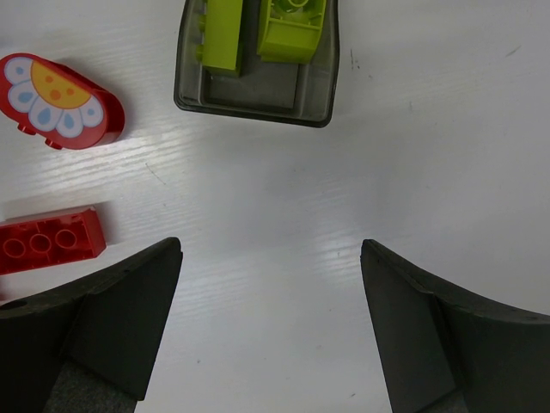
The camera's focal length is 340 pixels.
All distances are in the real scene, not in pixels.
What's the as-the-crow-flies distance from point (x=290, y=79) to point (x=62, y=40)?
0.145 m
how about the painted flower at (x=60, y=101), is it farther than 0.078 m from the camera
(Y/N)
Y
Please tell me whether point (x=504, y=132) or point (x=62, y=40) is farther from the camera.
point (x=504, y=132)
